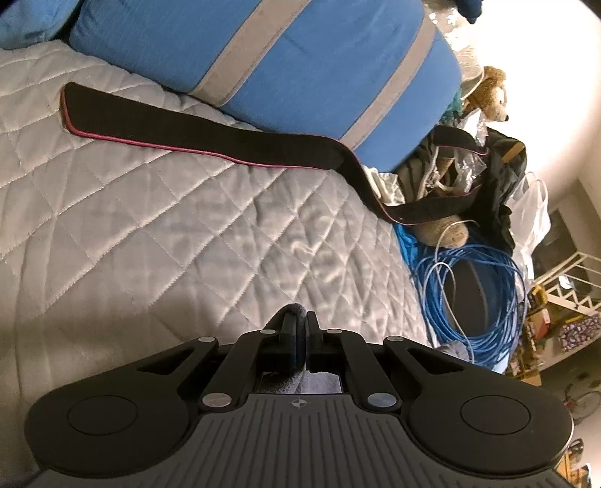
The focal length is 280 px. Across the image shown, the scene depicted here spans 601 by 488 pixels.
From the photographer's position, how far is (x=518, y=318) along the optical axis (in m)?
0.480

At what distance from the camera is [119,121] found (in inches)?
6.82

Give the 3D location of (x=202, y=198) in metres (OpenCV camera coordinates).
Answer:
(-0.080, -0.046, 0.222)

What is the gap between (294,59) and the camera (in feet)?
0.847

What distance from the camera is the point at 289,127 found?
331mm

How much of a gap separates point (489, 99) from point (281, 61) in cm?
75.3

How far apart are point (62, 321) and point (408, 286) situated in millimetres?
459

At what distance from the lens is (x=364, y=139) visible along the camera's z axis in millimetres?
403

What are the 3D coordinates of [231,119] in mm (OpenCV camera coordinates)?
(-78, -155, 293)

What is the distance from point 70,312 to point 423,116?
53.7 centimetres

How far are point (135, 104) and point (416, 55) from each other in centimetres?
38.1

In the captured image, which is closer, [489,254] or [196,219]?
[196,219]

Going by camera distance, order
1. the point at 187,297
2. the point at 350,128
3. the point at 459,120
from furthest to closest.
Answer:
the point at 459,120 → the point at 350,128 → the point at 187,297

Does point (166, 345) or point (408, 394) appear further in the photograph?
point (166, 345)

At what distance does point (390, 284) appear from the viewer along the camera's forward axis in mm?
388

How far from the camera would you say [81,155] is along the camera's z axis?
5.75 inches

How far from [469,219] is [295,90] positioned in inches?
18.10

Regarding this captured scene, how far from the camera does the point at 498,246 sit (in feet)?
1.662

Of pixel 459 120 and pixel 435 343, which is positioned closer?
pixel 435 343

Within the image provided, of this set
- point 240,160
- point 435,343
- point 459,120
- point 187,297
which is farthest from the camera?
point 459,120

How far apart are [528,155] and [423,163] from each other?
34.58 inches

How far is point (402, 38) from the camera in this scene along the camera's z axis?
0.285m

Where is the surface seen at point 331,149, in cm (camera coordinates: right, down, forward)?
(4.2, -13.7, 35.2)
